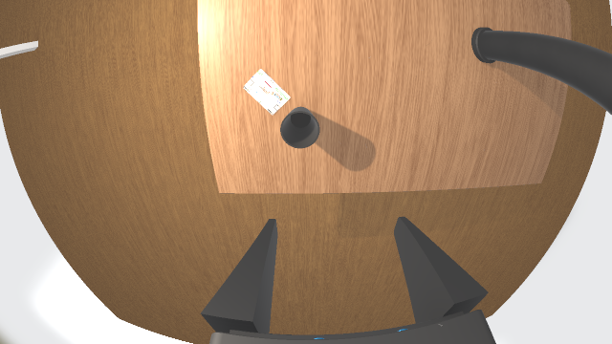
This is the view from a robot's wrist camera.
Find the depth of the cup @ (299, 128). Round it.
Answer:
Approx. 18 in.
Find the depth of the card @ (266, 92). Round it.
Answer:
Approx. 17 in.
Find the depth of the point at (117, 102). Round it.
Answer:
Approx. 44 in.
